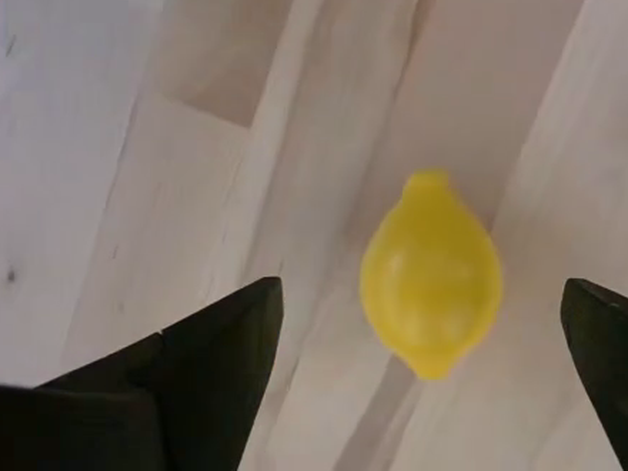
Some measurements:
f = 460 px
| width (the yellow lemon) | 4 cm |
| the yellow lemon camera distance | 12 cm |
